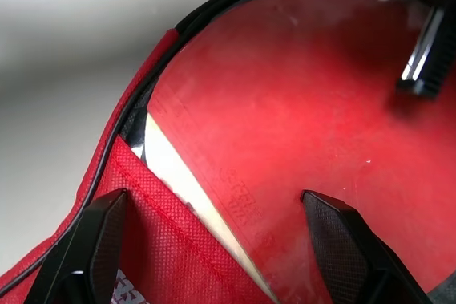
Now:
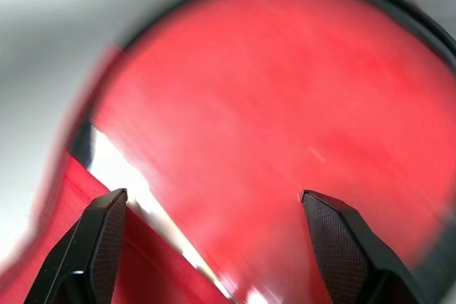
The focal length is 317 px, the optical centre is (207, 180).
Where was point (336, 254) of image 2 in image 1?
on the gripper
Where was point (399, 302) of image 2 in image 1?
on the gripper
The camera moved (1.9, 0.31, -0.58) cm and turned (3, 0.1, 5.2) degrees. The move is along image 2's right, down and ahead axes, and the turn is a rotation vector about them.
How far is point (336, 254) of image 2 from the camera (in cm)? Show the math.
Same point in image 1: it moves with the camera, so can't triangulate
Estimated depth ~ 10.1 cm
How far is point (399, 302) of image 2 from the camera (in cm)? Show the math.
Same point in image 1: it moves with the camera, so can't triangulate
Estimated depth ~ 7.8 cm
